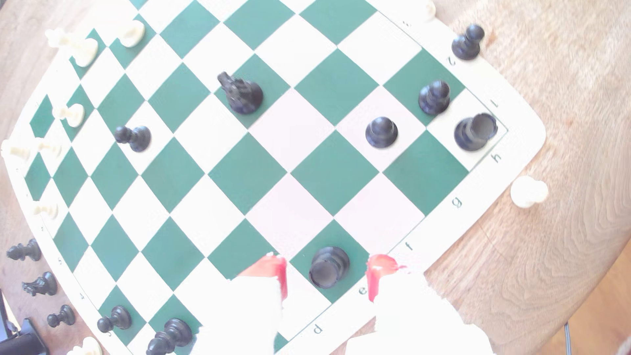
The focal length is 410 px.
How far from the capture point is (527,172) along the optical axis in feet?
0.718

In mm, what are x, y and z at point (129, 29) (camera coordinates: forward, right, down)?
(235, -144, -112)

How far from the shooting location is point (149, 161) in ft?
0.794

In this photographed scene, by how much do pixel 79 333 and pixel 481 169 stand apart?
13.11 inches

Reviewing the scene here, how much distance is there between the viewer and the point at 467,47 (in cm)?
20.9

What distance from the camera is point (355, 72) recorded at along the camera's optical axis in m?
0.228

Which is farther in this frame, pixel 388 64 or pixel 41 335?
pixel 41 335

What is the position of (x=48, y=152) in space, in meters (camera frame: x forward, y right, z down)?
(0.254, -0.236, -0.028)

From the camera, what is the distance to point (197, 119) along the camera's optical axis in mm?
238

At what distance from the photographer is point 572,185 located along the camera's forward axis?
0.707 ft

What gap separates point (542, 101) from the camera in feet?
0.711

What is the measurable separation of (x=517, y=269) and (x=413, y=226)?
7.4 cm

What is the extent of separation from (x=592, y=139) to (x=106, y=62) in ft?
1.143

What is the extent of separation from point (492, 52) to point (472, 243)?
4.61 inches

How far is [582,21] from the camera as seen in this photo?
8.26 inches

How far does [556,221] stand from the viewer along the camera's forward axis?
21.7cm

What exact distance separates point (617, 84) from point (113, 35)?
376 mm

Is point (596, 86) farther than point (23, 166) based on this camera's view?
No

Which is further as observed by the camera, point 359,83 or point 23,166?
point 23,166

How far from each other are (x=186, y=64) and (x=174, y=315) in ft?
0.549

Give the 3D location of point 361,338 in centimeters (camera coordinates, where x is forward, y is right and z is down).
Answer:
(22.9, 1.8, 9.2)
